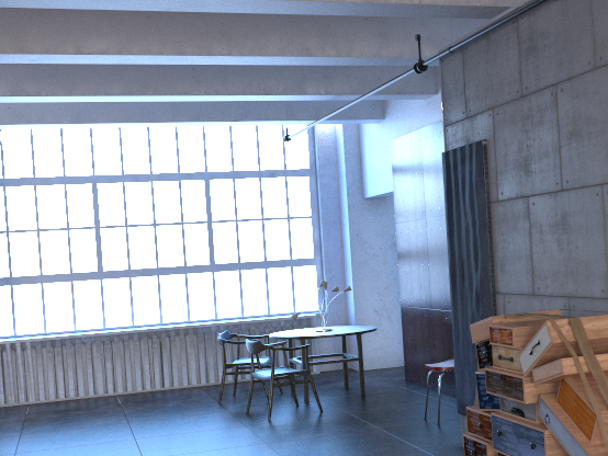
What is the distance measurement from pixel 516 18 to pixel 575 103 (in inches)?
41.2

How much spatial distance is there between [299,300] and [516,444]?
9117mm

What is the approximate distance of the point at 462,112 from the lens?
7767 mm

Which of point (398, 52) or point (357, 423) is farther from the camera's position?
point (357, 423)

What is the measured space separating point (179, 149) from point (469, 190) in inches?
284

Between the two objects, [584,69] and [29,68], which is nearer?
[584,69]

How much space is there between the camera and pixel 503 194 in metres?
7.09

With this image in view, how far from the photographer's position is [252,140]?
14341 millimetres

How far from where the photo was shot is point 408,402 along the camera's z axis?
10.7 m

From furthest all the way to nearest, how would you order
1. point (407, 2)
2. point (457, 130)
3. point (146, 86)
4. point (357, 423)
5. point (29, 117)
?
point (29, 117), point (146, 86), point (357, 423), point (457, 130), point (407, 2)

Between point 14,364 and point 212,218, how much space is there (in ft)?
10.7

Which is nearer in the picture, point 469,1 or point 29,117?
point 469,1

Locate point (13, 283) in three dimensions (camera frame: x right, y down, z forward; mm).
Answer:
(-3846, 753, 13505)

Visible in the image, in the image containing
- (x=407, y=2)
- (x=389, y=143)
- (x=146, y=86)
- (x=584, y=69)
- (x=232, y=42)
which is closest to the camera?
(x=584, y=69)

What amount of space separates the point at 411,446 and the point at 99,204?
700cm

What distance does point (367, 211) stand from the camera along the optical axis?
14156mm

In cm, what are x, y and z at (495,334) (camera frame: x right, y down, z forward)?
(110, 61, 547)

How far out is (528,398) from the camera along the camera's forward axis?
5.14 metres

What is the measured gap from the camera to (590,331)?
4866 mm

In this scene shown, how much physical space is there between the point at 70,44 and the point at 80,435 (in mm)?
4197

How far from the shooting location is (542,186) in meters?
6.48

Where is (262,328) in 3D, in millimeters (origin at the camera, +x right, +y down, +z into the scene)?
(-573, 1428, 13899)

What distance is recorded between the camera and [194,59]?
8.64m
